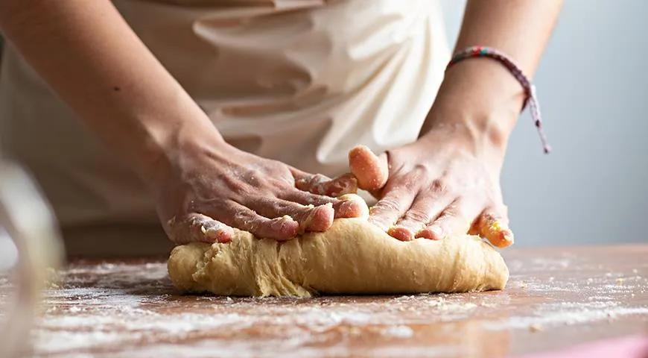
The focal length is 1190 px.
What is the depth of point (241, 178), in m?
0.792
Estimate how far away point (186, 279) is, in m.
0.752
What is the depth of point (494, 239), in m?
0.789
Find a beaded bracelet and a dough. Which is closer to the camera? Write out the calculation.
Beaded bracelet: at (518, 76), depth ~ 91.7 cm
Dough: at (337, 263), depth ~ 73.1 cm
Comparison: 73.1 < 91.7
Answer: dough
